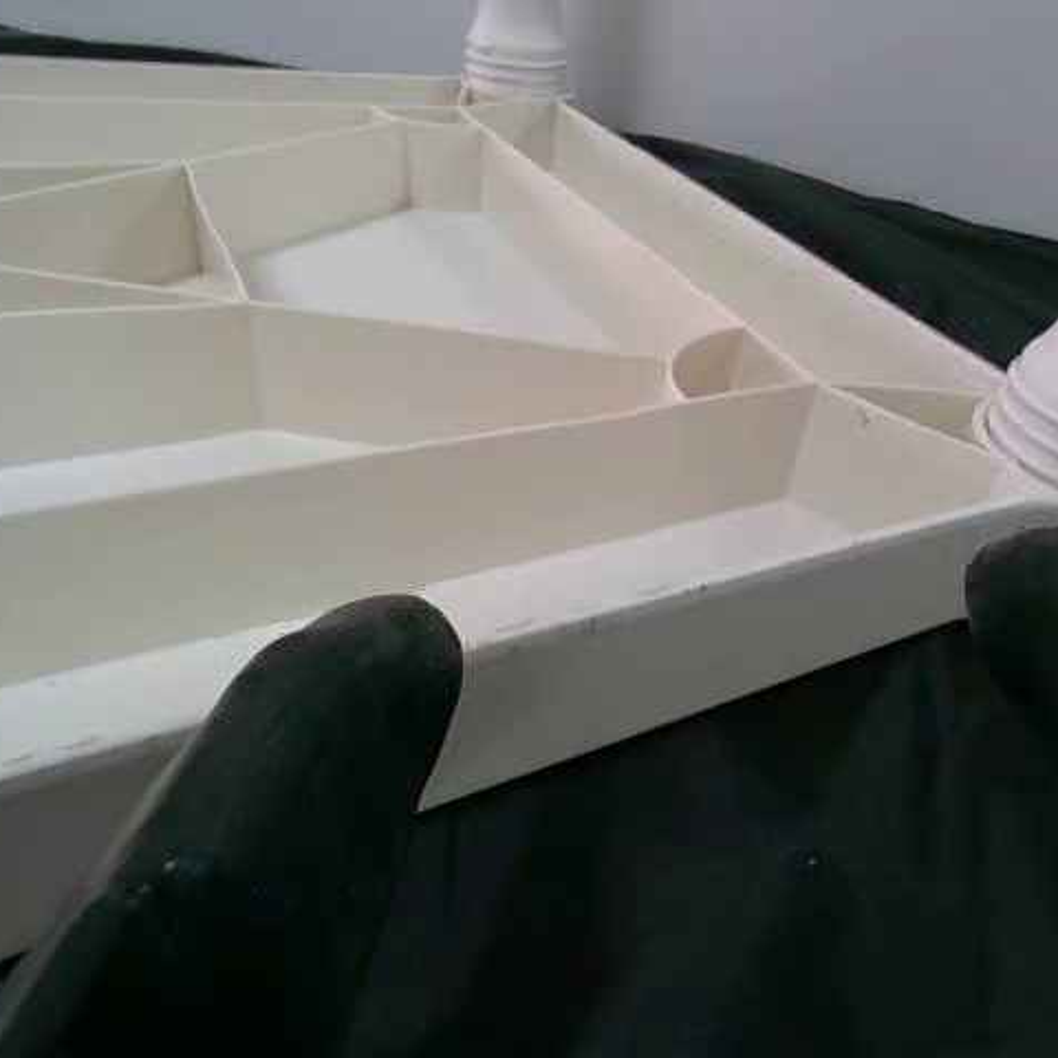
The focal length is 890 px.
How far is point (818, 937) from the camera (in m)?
0.134
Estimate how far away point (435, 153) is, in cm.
34.5
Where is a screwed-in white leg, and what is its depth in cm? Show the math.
Pixel: (516, 56)
Opposite edges: (468, 48), (565, 48)
Span in the image = 565 - 468 = 97 px
Physical span ~ 4.4 cm
Depth = focal length * physical span / span in the image = 890 * 4.4 / 97 = 40.4 cm
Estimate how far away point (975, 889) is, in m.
0.145
